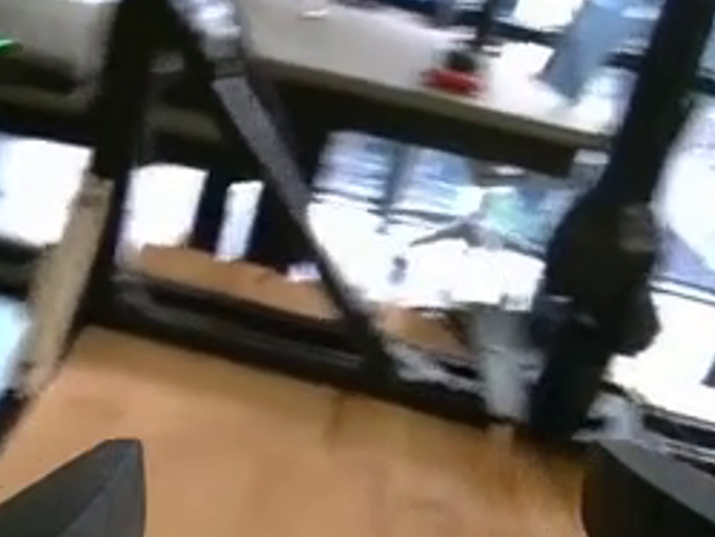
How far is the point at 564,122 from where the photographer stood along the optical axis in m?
1.098

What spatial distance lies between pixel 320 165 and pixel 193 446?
0.549 m

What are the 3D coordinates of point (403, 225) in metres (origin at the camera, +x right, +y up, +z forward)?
(0.170, 0.163, 3.630)

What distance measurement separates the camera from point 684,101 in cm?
61.5

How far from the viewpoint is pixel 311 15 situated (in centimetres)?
134.6

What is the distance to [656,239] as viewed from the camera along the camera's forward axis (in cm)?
64.4

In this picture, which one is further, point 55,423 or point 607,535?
point 55,423

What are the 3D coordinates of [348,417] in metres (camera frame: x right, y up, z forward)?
(-0.007, -0.105, 0.648)

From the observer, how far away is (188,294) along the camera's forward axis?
2.346 ft

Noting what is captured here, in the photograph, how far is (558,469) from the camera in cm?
66.2

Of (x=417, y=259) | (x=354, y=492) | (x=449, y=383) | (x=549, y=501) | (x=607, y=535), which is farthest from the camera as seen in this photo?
(x=417, y=259)

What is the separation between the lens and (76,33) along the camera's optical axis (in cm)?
107.2

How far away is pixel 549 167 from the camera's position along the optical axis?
1.106m

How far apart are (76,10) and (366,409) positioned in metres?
0.790

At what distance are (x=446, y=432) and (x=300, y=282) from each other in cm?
20.8

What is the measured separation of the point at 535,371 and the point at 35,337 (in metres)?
0.377

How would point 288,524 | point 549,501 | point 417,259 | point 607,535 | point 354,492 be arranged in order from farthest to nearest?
point 417,259, point 549,501, point 354,492, point 288,524, point 607,535

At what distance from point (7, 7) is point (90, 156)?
0.642m

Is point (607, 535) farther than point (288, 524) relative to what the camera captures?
No

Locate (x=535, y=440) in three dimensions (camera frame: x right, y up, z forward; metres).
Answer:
(0.129, -0.127, 0.688)

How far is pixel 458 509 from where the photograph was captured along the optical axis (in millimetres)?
581
